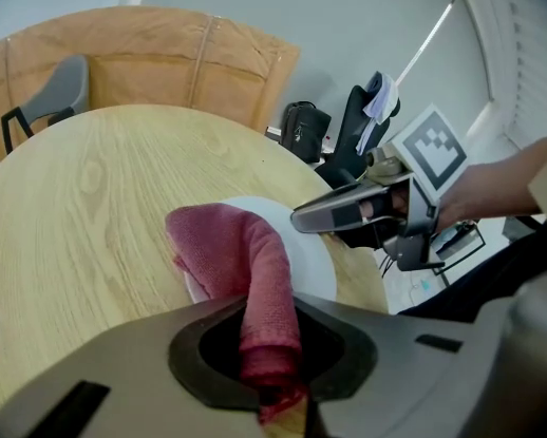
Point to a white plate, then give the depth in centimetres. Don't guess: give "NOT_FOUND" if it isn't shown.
(316, 263), 17.7 cm
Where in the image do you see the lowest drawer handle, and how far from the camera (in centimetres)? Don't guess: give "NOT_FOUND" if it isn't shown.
NOT_FOUND
